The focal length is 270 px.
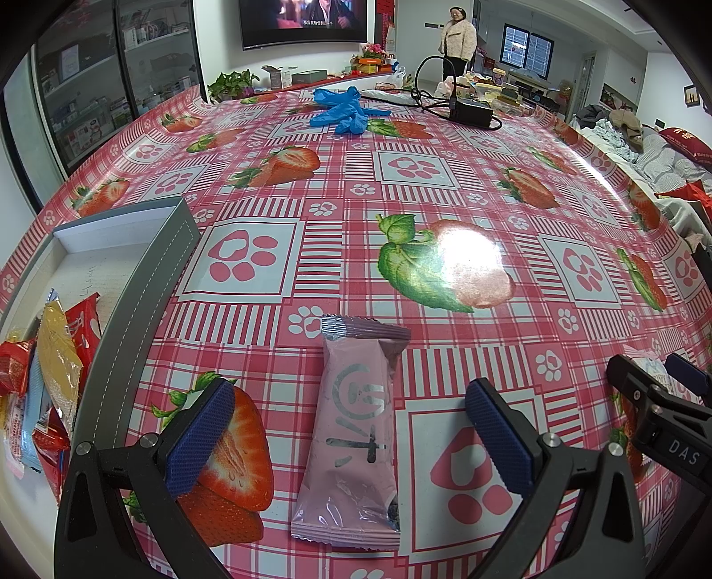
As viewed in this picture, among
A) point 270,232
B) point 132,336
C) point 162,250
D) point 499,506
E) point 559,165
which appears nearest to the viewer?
point 499,506

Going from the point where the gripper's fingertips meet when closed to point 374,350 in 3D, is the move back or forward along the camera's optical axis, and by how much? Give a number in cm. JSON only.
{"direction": "back", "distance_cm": 2.4}

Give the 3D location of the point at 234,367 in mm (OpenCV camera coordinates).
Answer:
(-52, 29, 114)

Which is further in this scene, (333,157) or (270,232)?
(333,157)

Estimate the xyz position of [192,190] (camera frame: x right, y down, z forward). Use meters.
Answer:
(-0.145, -0.105, 0.208)

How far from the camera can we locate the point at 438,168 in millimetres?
225

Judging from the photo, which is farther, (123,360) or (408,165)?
(408,165)

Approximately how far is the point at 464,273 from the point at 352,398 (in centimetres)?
9.9

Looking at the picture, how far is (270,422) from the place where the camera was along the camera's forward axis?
0.101m

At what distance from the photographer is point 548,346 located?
0.389 ft

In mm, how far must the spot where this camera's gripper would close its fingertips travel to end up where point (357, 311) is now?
32

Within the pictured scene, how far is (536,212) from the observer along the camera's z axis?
0.192 metres

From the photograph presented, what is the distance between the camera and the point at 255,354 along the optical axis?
0.389ft

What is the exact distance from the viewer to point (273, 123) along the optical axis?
0.315 meters

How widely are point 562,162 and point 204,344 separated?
1.658ft

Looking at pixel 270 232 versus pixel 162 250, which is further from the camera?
pixel 270 232

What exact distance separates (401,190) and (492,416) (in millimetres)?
173

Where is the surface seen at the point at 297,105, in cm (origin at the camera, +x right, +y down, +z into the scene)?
(-8.9, -34.0, 37.3)

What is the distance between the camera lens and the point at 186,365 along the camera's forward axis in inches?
4.47

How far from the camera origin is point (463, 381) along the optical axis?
11.1 cm

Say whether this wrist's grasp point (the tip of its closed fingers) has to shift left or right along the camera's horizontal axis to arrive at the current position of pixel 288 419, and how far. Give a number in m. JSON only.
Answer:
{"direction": "left", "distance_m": 0.025}

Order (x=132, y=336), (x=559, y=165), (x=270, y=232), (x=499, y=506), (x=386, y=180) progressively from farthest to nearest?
(x=559, y=165) > (x=386, y=180) > (x=270, y=232) > (x=132, y=336) > (x=499, y=506)

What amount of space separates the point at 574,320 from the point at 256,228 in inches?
8.46

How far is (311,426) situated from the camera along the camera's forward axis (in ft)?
0.331

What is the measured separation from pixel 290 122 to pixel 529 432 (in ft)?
1.318

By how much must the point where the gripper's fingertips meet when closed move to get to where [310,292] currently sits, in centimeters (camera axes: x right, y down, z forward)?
(-2.0, -4.1, 0.8)

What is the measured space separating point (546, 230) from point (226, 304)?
0.783 feet
